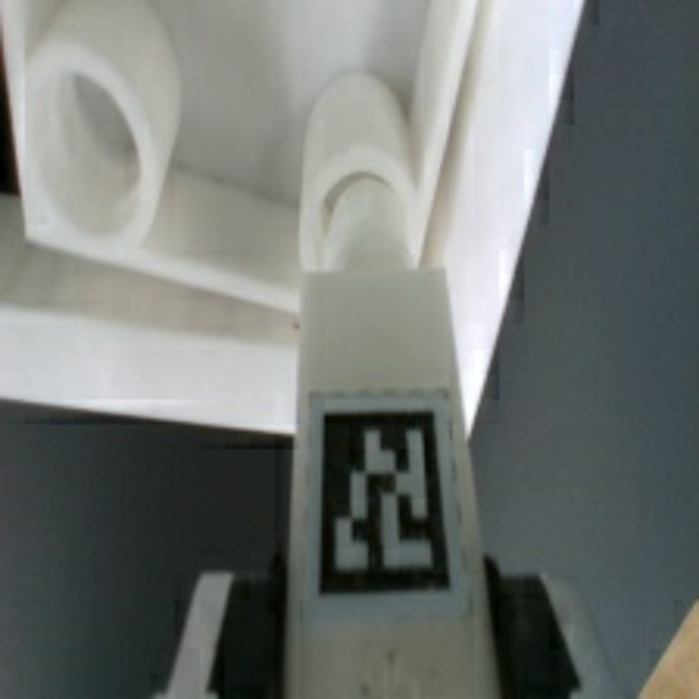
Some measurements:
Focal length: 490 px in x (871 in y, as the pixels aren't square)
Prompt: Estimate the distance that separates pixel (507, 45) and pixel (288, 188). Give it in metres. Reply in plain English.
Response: roughly 0.071 m

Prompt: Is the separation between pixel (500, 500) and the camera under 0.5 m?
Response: yes

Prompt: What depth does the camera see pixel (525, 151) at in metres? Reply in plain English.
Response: The camera is 0.124 m from pixel (525, 151).

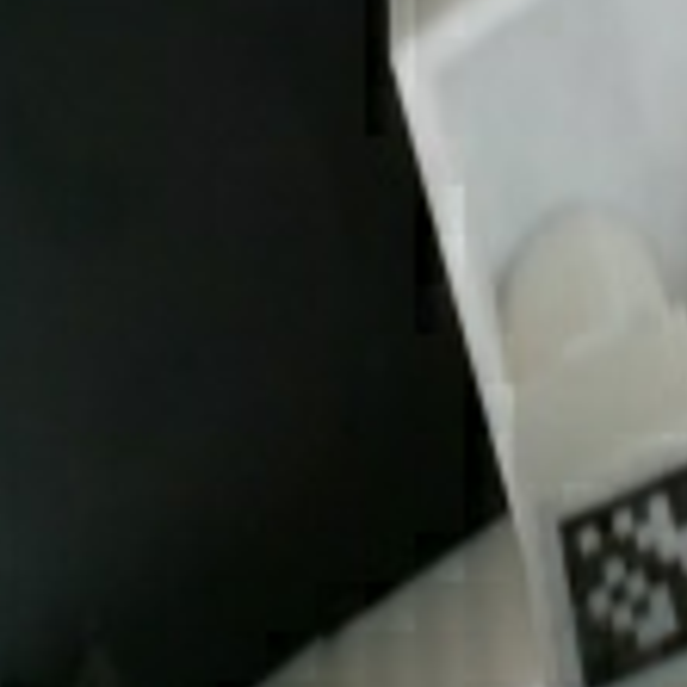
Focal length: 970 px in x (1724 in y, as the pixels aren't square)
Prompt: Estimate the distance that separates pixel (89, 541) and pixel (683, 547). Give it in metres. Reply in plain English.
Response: roughly 0.120 m

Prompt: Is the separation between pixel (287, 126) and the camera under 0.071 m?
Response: no

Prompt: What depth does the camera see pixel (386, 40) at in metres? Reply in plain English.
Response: The camera is 0.170 m from pixel (386, 40).

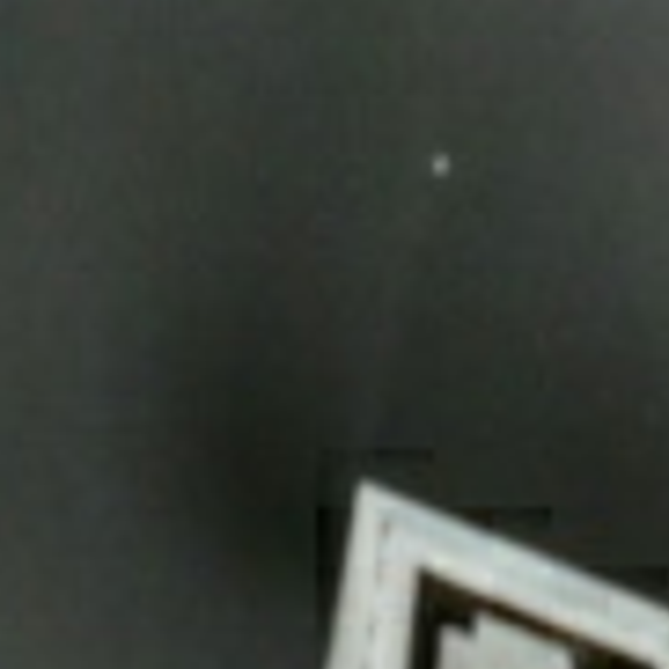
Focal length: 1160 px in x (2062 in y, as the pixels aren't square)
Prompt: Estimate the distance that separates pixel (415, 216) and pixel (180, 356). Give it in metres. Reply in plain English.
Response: roughly 0.020 m

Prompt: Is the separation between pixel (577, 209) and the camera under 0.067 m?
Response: no

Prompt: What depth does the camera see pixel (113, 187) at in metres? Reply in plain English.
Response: The camera is 0.094 m from pixel (113, 187).

